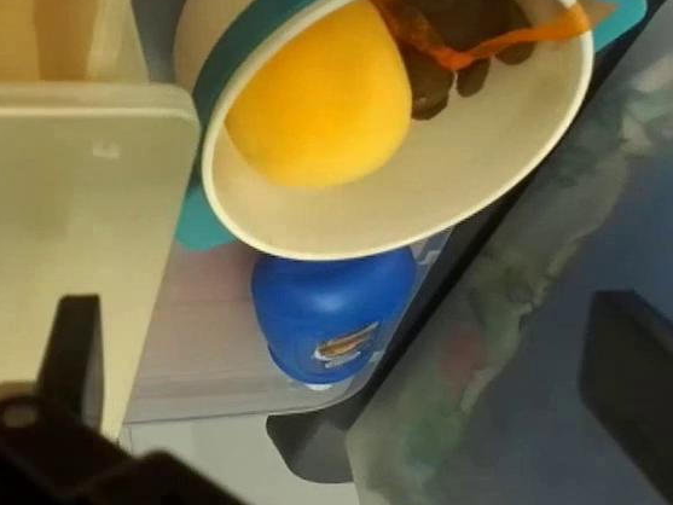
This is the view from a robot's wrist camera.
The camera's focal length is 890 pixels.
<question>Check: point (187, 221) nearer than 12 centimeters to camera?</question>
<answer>No.</answer>
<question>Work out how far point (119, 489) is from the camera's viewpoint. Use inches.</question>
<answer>3.5 inches.</answer>
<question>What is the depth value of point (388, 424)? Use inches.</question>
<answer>24.2 inches.</answer>
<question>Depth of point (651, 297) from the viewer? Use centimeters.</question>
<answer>44.0 centimeters.</answer>
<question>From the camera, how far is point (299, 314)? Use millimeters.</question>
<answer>380 millimeters.</answer>
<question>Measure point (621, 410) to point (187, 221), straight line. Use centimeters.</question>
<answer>17.1 centimeters.</answer>
